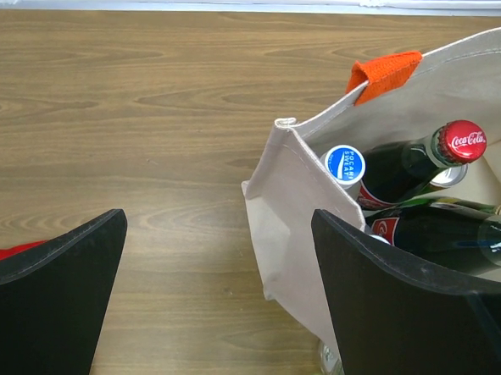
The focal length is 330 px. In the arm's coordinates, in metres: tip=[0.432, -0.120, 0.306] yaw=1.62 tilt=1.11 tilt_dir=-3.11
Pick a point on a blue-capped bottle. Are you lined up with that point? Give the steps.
Blue-capped bottle: at (343, 162)
Spot straight below the gripper: (220, 243)
Gap right in the picture ≈ 0.087 m
Gap up in the picture ≈ 0.047 m
Picture right, in the arm's axes = (cos(yaw), sin(yaw)) = (cos(1.62), sin(1.62)) = (-0.049, 0.999)
Picture up, in the arm's axes = (-sin(yaw), cos(yaw)) = (-0.999, -0.049)
Move = gap right × picture right + gap up × picture up = 0.087 × (-0.049, 0.999) + 0.047 × (-0.999, -0.049) = (-0.051, 0.085) m
New position = tip + move = (0.432, -0.120) + (-0.051, 0.085) = (0.381, -0.035) m
Length of the move = √((-0.051)² + 0.085²) = 0.099 m
Lined up (within 0.02 m)? 0.099 ≥ 0.02, so no
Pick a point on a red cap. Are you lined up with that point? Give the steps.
Red cap: at (462, 140)
Spot straight below the gripper: (220, 243)
Gap right in the picture ≈ 0.149 m
Gap up in the picture ≈ 0.051 m
Picture right, in the arm's axes = (cos(yaw), sin(yaw)) = (cos(1.62), sin(1.62)) = (-0.049, 0.999)
Picture up, in the arm's axes = (-sin(yaw), cos(yaw)) = (-0.999, -0.049)
Move = gap right × picture right + gap up × picture up = 0.149 × (-0.049, 0.999) + 0.051 × (-0.999, -0.049) = (-0.058, 0.146) m
New position = tip + move = (0.432, -0.120) + (-0.058, 0.146) = (0.374, 0.026) m
Length of the move = √((-0.058)² + 0.146²) = 0.157 m
Lined up (within 0.02 m)? 0.157 ≥ 0.02, so no
